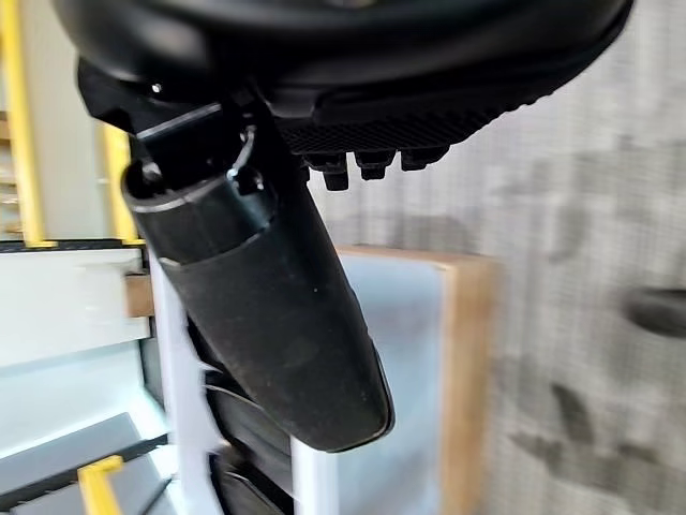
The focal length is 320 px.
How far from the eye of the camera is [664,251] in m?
0.48

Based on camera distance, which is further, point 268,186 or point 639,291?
point 639,291

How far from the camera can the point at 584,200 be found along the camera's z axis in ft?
1.81

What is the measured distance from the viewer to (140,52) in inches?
1.86

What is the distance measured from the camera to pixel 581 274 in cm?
56.2

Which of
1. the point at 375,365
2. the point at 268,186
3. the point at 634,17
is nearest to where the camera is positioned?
the point at 268,186

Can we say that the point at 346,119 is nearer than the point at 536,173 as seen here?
Yes

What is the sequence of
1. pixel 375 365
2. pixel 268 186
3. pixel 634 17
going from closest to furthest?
pixel 268 186, pixel 375 365, pixel 634 17

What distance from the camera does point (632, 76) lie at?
0.49 meters

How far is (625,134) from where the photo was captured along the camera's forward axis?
1.664 ft

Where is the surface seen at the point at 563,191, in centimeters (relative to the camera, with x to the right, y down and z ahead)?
(39.2, -13.1, 57.1)

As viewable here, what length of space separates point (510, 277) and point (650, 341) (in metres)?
0.22

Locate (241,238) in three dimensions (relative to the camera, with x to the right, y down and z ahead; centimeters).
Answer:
(-1.9, -0.5, 6.4)

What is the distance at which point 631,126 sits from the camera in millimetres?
500

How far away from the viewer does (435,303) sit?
20.20 inches

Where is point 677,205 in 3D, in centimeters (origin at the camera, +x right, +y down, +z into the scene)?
(49.7, -8.9, 47.1)

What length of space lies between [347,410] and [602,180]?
25.23 inches

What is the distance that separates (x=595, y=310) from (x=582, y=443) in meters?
0.24

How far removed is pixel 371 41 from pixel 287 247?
0.04 metres

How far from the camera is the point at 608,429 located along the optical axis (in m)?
0.55

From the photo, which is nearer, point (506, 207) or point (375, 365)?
point (375, 365)

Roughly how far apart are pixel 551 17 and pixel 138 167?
0.236ft

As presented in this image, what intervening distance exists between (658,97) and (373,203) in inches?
22.09
